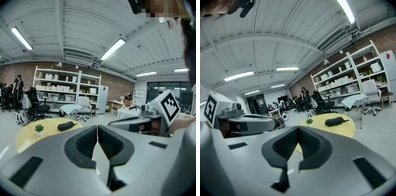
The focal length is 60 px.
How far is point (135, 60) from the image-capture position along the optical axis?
2.180 meters

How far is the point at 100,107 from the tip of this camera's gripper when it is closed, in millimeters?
2818

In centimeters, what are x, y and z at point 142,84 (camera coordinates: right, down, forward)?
(369.6, -112.7, 408.3)

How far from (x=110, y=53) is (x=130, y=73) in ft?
9.279

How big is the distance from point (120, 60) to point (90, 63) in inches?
58.64

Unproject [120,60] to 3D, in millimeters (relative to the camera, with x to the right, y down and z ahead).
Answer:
(1091, -1860, 2447)

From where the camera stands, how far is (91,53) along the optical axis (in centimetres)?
201.1

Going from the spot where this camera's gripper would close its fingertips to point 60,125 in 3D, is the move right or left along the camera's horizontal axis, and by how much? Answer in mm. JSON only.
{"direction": "left", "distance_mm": 326}

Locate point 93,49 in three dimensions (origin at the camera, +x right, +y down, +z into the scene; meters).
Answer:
(-0.171, -1.961, 1.896)

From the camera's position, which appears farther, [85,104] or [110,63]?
[110,63]

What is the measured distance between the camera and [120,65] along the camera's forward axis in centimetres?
290.4

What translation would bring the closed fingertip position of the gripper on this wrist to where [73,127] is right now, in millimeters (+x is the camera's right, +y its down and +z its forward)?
(-250, 240, 409)

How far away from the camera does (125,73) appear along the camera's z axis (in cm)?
351.3

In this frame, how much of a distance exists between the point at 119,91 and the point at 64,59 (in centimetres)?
389.9

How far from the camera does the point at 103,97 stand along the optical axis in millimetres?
2891

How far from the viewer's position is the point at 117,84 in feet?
12.772

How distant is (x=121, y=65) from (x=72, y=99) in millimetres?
3121

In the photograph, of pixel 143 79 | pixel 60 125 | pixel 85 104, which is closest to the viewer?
pixel 60 125

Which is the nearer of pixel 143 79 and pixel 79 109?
pixel 79 109

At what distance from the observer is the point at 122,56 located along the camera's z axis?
82.28 inches

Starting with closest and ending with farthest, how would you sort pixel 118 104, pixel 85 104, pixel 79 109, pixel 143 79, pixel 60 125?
pixel 60 125
pixel 79 109
pixel 85 104
pixel 118 104
pixel 143 79

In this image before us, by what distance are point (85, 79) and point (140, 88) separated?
14.553 feet

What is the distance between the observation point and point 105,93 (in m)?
2.926

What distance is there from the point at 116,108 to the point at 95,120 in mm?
1521

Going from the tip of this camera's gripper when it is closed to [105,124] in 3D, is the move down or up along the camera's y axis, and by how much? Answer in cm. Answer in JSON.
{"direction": "down", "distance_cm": 89.9}

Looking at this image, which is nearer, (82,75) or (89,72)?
(82,75)

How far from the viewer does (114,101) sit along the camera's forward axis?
330.6cm
